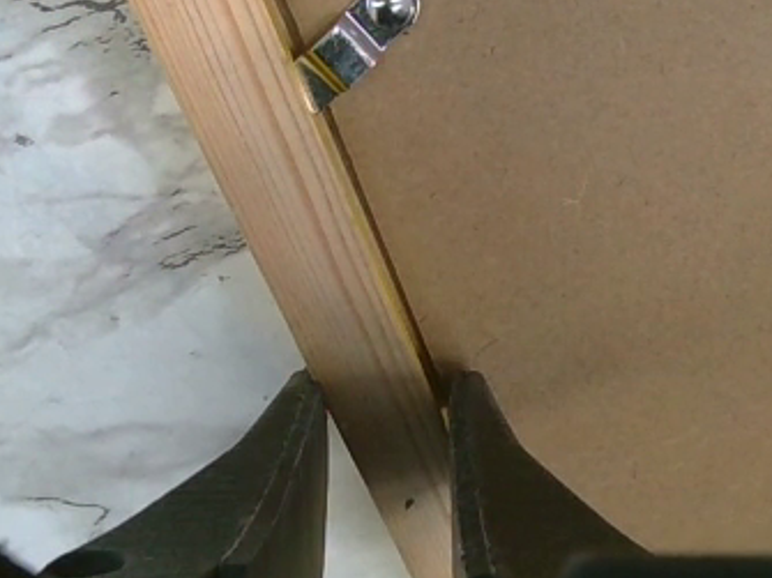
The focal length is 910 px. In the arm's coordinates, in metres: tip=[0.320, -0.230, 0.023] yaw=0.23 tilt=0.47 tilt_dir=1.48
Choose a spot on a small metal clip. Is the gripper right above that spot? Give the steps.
Small metal clip: at (381, 14)
Spot straight below the gripper: (390, 391)
Offset right in the picture ≈ 0.000 m
Offset up in the picture ≈ 0.061 m
Picture right, in the arm's axes = (cos(yaw), sin(yaw)) = (cos(0.23), sin(0.23)) = (0.974, 0.228)
Picture up, in the arm's axes = (-sin(yaw), cos(yaw)) = (-0.228, 0.974)
Move = offset right × picture right + offset up × picture up = 0.000 × (0.974, 0.228) + 0.061 × (-0.228, 0.974) = (-0.014, 0.059) m
Target = tip + move = (0.320, -0.230) + (-0.014, 0.059) = (0.306, -0.171) m
Length of the move = √((-0.014)² + 0.059²) = 0.061 m
Lined up (within 0.02 m)? 0.061 ≥ 0.02, so no
